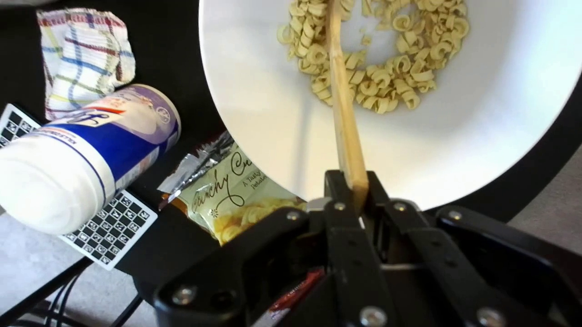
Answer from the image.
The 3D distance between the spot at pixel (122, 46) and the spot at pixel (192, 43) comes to 101 mm.
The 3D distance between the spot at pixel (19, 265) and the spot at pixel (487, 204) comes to 2656 mm.
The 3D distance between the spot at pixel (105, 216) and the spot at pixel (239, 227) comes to 307 mm.
